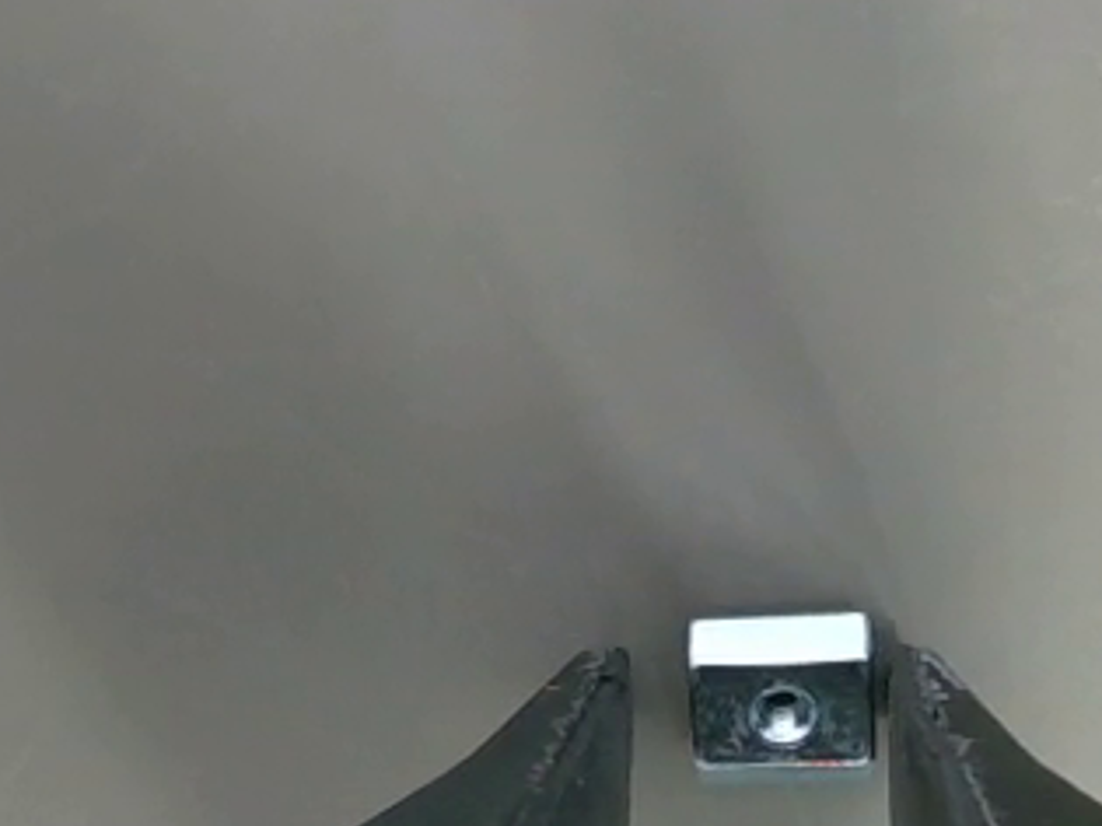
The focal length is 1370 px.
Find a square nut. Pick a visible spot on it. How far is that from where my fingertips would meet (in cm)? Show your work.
Where the fingertips would meet: pixel (754, 686), depth: about 14.9 cm
Square nut: pixel (778, 684), depth: about 14.4 cm
Forward = object depth - fingertip depth = 14.4 - 14.9 = -0.5 cm
Right of the fingertips: about 0.2 cm
Down from the fingertips: about -0.1 cm
Total distance = sqrt(forward^2 + right^2 + down^2) = sqrt((-0.5)^2 + 0.2^2 + (-0.1)^2) = 0.5 cm
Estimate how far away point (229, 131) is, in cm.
13.7
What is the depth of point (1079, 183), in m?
0.137
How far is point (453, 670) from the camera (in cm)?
15.1
